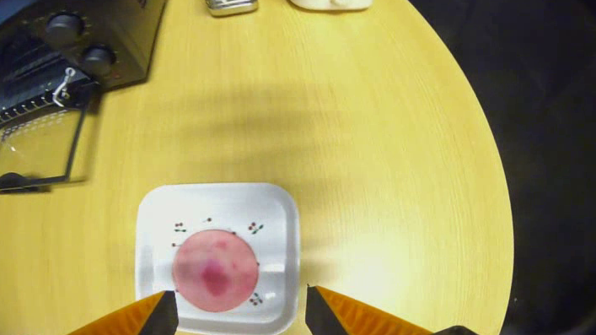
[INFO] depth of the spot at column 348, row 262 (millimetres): 226
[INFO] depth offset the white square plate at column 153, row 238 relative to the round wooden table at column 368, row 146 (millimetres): -41
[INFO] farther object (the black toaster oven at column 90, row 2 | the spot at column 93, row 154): spot at column 93, row 154
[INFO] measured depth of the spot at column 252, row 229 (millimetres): 233
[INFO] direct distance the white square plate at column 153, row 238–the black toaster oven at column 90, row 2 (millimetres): 277
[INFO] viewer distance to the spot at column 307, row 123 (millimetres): 275
